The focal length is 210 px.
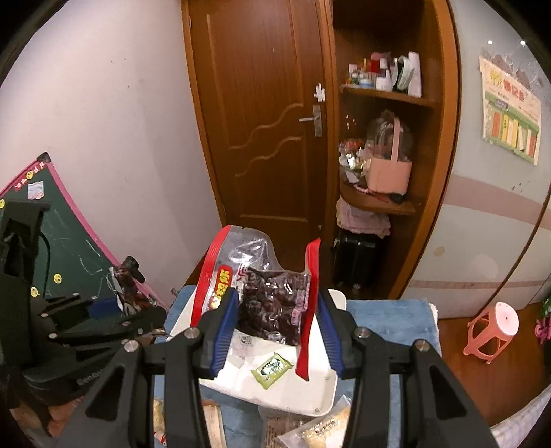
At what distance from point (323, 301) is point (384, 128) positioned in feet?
2.551

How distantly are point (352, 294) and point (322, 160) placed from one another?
865 millimetres

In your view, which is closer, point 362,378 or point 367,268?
point 362,378

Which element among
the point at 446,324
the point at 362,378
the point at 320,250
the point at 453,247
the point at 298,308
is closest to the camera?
the point at 362,378

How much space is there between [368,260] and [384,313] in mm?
712

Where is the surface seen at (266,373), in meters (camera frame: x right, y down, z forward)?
(-0.017, 0.260, 0.341)

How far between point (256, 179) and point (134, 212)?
841 millimetres

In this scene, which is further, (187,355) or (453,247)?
(453,247)

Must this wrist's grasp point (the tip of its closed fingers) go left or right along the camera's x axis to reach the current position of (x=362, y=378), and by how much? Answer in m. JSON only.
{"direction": "right", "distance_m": 0.026}

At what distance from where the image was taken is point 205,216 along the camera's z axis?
4.906 ft

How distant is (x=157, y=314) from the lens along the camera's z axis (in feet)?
0.488

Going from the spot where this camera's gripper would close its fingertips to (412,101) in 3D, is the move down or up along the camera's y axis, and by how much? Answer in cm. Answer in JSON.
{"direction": "up", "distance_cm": 44.8}

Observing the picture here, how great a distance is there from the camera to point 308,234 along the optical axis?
5.278 feet

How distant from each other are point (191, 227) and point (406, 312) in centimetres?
131.9

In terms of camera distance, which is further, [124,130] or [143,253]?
[143,253]

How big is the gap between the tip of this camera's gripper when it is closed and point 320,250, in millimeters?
1490

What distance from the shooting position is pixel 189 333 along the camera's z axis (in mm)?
73

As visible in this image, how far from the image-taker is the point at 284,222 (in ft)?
5.234

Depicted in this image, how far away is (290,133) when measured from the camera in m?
1.171

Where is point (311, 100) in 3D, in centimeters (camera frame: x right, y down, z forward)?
(20.2, -77.3, 100.6)

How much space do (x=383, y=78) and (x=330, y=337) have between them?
823 mm

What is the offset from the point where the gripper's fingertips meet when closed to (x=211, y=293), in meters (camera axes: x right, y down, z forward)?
(-0.041, -0.001, -0.003)

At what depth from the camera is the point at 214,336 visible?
0.241 feet

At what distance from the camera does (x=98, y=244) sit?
0.509 m

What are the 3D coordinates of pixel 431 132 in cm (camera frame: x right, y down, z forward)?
(49.5, -33.1, 47.0)

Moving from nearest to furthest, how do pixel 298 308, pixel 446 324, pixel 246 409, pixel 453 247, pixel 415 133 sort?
1. pixel 298 308
2. pixel 246 409
3. pixel 415 133
4. pixel 453 247
5. pixel 446 324

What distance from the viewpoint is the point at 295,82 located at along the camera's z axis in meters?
0.956
